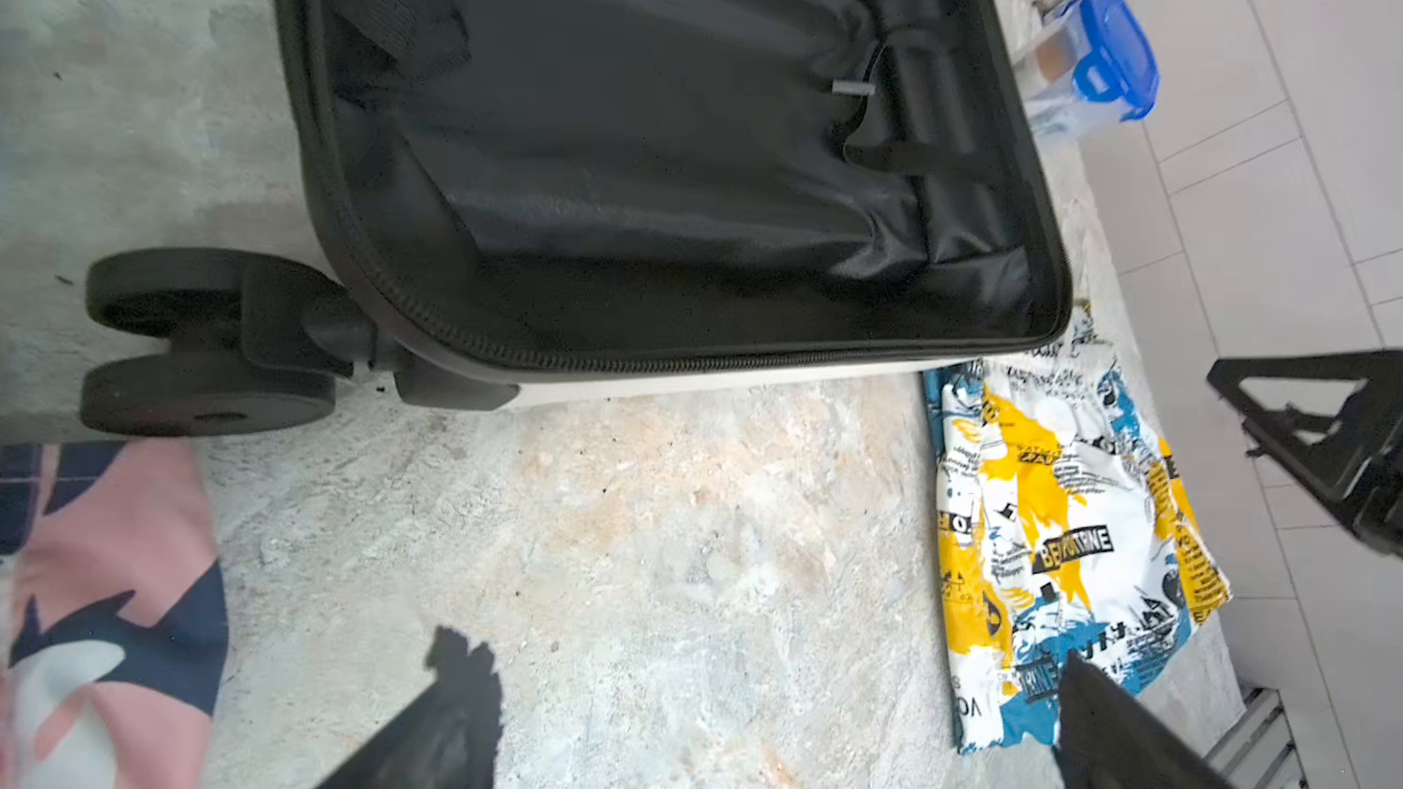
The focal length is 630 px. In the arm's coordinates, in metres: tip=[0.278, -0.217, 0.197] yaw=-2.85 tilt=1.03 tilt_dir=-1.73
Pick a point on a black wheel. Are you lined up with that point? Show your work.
Black wheel: at (185, 391)
Spot straight below the gripper: (478, 646)
Gap right in the picture ≈ -0.095 m
Gap up in the picture ≈ 0.061 m
Picture right, in the arm's axes = (cos(yaw), sin(yaw)) = (cos(-2.85), sin(-2.85)) = (-0.958, -0.287)
Picture up, in the arm's axes = (-sin(yaw), cos(yaw)) = (0.287, -0.958)
Move = gap right × picture right + gap up × picture up = -0.095 × (-0.958, -0.287) + 0.061 × (0.287, -0.958) = (0.109, -0.031) m
Goal = tip + move = (0.278, -0.217) + (0.109, -0.031) = (0.387, -0.248) m
Distance to move = √(0.109² + (-0.031)²) = 0.113 m
Lined up (within 0.02 m)? 0.113 ≥ 0.02, so no
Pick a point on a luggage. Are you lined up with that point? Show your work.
Luggage: at (652, 88)
Spot straight below the gripper: (478, 646)
Gap right in the picture ≈ 0.030 m
Gap up in the picture ≈ 0.231 m
Picture right, in the arm's axes = (cos(yaw), sin(yaw)) = (cos(-2.85), sin(-2.85)) = (-0.958, -0.287)
Picture up, in the arm's axes = (-sin(yaw), cos(yaw)) = (0.287, -0.958)
Move = gap right × picture right + gap up × picture up = 0.030 × (-0.958, -0.287) + 0.231 × (0.287, -0.958) = (0.038, -0.230) m
Goal = tip + move = (0.278, -0.217) + (0.038, -0.230) = (0.316, -0.447) m
Distance to move = √(0.038² + (-0.230)²) = 0.233 m
Lined up (within 0.02 m)? 0.233 ≥ 0.02, so no
